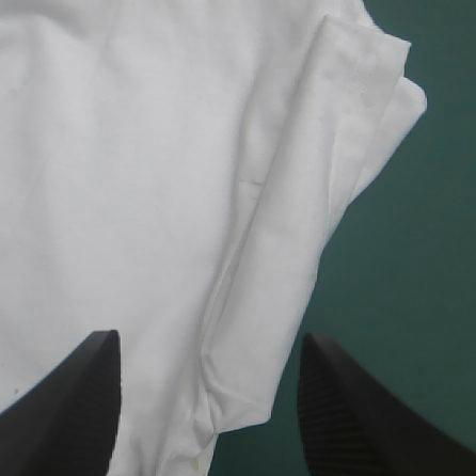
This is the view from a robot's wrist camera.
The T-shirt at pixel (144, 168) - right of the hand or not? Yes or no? No
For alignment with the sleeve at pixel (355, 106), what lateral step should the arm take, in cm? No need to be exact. right 7
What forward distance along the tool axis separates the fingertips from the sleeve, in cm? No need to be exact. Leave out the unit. 17
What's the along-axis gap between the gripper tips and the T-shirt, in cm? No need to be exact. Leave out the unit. 18
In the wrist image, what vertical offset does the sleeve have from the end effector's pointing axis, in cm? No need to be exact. up 4
